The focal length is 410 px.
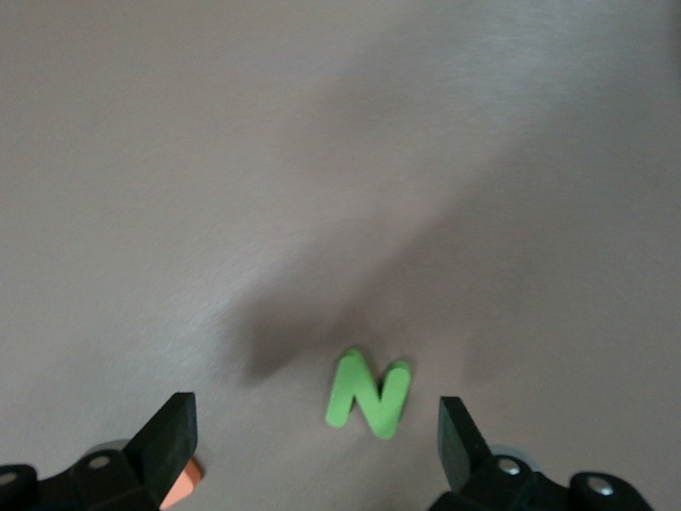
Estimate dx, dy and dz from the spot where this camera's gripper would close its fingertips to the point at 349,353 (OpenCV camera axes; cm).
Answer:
(1.3, -2.3, 0.9)

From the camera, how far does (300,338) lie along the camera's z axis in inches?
6.92

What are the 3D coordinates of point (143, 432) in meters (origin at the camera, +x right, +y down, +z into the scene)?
(-0.059, 0.050, 0.120)

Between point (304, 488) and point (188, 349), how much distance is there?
0.265 feet

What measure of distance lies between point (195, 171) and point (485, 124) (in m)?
0.12

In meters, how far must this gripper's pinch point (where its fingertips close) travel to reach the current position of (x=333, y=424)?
0.01

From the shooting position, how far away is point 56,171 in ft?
0.57

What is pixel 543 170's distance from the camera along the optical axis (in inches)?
6.35

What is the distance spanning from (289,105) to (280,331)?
93 mm

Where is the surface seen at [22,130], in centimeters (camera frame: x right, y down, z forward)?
(-13.5, -5.5, 17.3)

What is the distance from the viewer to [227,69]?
16.4 cm

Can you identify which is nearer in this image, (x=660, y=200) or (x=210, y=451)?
(x=660, y=200)

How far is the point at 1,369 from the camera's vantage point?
0.19 m

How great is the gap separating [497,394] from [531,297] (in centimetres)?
4.3

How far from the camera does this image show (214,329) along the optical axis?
0.18 m

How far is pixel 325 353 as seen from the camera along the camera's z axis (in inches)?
6.93

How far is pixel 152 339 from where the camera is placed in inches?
7.09

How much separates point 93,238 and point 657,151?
0.23 meters

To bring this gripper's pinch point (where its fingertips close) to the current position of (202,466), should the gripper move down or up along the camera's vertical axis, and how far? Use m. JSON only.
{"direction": "down", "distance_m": 0.031}

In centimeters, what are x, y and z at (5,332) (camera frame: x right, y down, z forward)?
(-15.2, 3.3, 18.4)

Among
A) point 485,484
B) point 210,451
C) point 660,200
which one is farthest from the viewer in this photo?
point 210,451

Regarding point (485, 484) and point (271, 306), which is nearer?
point (485, 484)

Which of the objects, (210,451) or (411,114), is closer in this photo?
(411,114)

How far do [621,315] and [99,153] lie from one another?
226 millimetres

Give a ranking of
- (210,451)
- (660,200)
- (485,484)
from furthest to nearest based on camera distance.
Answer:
(210,451), (660,200), (485,484)

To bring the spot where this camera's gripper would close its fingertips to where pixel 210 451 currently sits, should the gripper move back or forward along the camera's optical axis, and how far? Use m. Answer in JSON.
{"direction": "forward", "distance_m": 0.020}

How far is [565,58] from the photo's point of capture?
15.6 centimetres
